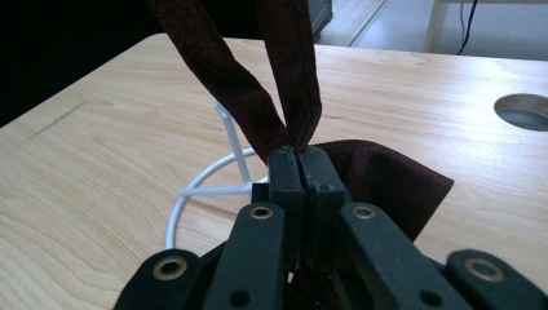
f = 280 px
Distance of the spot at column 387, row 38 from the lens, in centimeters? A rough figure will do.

169

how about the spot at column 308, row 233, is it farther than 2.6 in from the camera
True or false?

True

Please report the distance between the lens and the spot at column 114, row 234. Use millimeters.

213

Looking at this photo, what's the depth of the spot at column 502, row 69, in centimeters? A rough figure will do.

27

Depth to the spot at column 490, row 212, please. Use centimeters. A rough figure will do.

18

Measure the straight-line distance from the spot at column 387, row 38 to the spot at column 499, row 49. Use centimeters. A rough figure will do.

56

